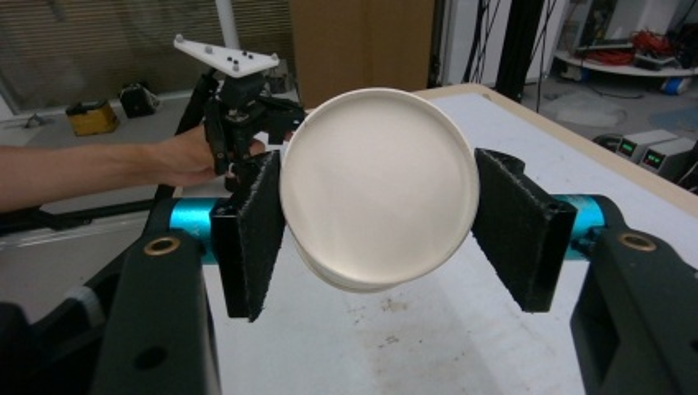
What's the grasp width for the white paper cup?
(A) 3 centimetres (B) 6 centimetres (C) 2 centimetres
B
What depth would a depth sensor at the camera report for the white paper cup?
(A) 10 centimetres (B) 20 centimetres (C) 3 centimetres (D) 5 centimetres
A
